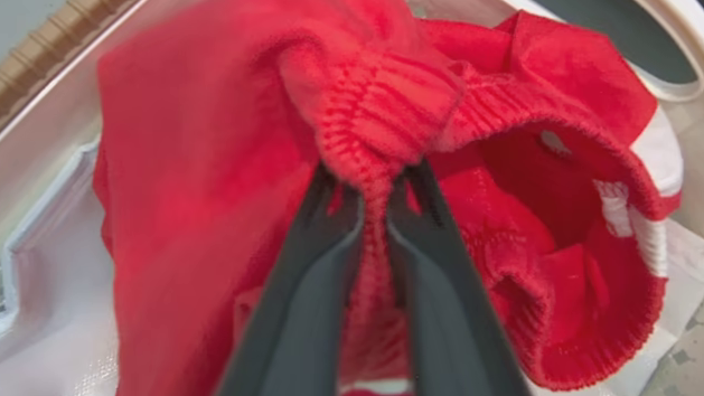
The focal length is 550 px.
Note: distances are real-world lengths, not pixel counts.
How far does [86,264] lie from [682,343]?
21.7 cm

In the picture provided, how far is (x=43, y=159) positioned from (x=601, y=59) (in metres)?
0.174

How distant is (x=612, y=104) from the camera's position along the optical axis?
0.165 meters

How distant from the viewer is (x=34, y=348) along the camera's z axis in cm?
19.2

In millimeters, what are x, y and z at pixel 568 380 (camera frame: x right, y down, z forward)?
(69, 58, 181)

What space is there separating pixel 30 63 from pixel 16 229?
0.182ft

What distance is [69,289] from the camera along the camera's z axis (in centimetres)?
19.3

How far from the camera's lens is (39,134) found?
0.510 ft

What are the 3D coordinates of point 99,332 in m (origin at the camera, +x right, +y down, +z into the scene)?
(-0.094, 0.050, 0.211)

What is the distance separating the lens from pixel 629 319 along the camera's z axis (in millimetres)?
179

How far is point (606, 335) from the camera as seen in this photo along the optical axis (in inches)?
7.27

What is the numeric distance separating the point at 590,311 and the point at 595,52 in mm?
86

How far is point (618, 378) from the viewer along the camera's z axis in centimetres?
21.4

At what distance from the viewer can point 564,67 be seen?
166 millimetres

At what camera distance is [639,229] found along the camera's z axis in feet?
0.543

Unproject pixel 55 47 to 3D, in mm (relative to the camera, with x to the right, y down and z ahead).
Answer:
(-80, -40, 142)
